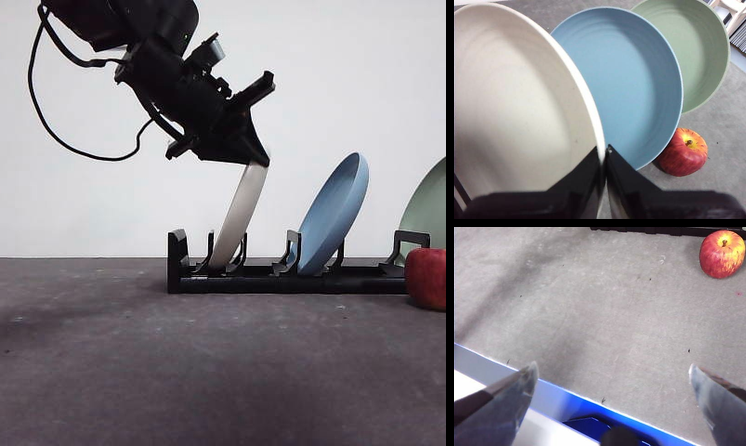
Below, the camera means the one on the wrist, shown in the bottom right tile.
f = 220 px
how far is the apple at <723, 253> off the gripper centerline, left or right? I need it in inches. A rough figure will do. Should be 7 inches right.
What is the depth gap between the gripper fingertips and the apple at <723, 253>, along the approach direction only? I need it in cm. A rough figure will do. 25 centimetres ahead.
